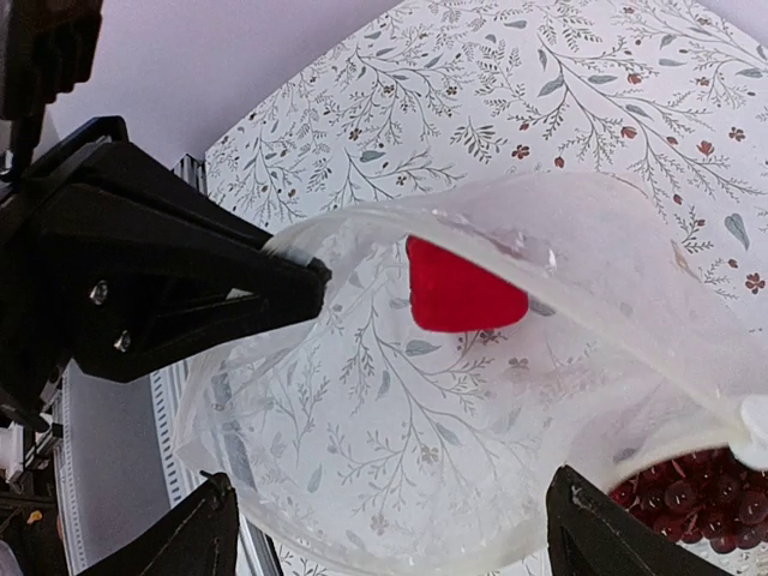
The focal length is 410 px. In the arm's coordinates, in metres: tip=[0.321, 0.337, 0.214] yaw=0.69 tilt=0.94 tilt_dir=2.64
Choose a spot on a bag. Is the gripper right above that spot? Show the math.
Bag: at (390, 447)
Where the gripper would land: (522, 460)
Offset right in the image ~ -0.106 m
Offset up in the image ~ 0.016 m
Image right, in the arm's axes = (cos(yaw), sin(yaw)) = (cos(0.69), sin(0.69)) = (0.771, 0.637)
Image up, in the arm's axes = (-sin(yaw), cos(yaw)) = (-0.637, 0.771)
Move = offset right * image right + offset up * image up = -0.106 * (0.771, 0.637) + 0.016 * (-0.637, 0.771) = (-0.092, -0.055) m
Goal = tip + move = (0.321, 0.337) + (-0.092, -0.055) = (0.229, 0.282) m
Distance to move = sqrt((-0.092)**2 + (-0.055)**2) = 0.107 m
Lined up (within 0.02 m)? 0.107 >= 0.02, so no
